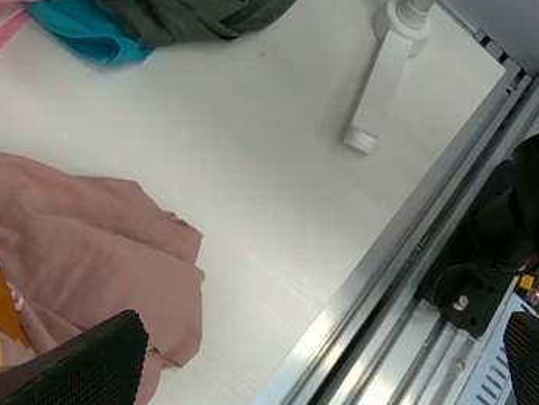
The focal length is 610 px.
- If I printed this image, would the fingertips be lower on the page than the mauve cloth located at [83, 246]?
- Yes.
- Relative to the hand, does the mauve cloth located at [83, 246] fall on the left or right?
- Left.
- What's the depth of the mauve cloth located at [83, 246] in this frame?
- 37.0 centimetres.
